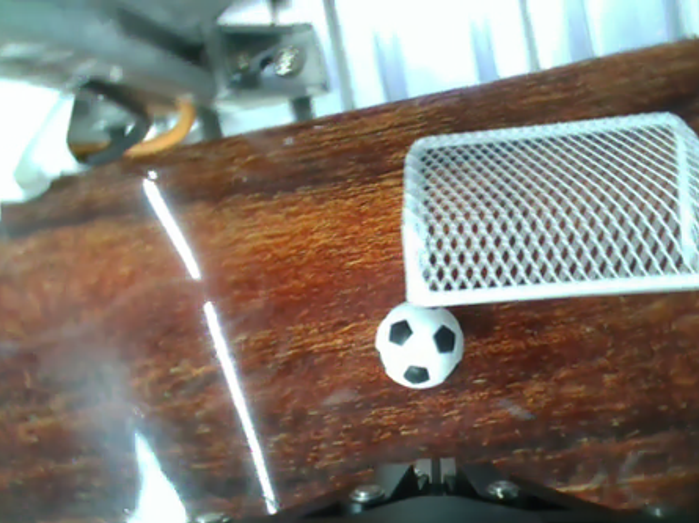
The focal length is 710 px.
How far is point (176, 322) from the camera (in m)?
0.308
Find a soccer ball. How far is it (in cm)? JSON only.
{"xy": [420, 336], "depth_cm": 27.0}
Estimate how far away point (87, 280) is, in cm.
30.8
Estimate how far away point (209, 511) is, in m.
0.317
